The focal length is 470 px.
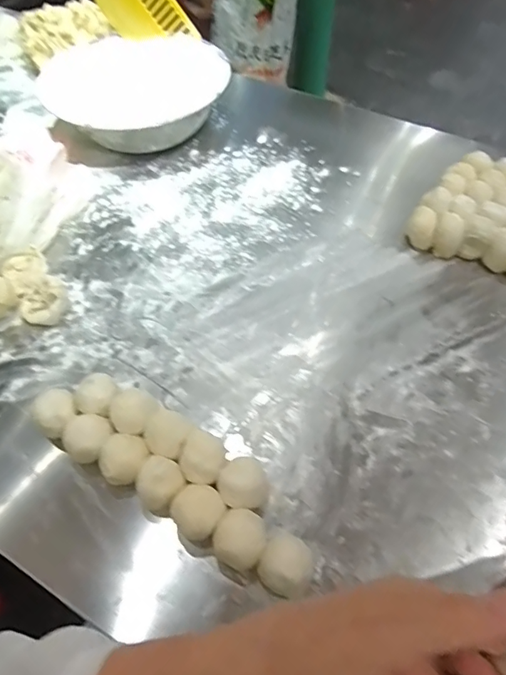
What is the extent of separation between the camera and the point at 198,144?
2.472ft

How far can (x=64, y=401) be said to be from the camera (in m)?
0.44

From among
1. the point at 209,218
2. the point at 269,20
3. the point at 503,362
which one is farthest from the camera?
the point at 269,20

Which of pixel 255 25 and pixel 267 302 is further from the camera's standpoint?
pixel 255 25

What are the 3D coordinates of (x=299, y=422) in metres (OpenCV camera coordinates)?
(0.046, 0.086, 0.469)

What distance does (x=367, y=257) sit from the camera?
0.59 metres

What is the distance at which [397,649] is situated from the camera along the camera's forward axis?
0.596ft

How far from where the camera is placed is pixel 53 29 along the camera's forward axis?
2.747 ft

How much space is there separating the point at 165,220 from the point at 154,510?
15.37 inches

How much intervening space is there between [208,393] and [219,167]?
38.5 centimetres

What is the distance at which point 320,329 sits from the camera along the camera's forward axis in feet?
1.75

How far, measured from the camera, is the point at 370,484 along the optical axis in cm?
43.6

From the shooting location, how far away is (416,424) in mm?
468

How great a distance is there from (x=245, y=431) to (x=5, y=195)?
1.359ft

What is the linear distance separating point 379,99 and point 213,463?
2.24 m

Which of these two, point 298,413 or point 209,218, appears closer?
point 298,413

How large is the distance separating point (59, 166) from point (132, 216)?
0.466 feet

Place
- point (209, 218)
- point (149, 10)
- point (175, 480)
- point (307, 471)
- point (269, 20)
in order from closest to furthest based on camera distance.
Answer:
1. point (175, 480)
2. point (307, 471)
3. point (209, 218)
4. point (149, 10)
5. point (269, 20)

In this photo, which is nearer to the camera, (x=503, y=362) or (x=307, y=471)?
(x=307, y=471)

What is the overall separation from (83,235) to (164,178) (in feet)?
0.51

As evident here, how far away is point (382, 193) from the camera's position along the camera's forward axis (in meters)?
1.49

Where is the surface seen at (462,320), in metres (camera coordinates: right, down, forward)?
(0.241, -0.020, 0.538)

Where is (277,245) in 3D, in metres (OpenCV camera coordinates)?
(0.032, -0.121, 0.610)
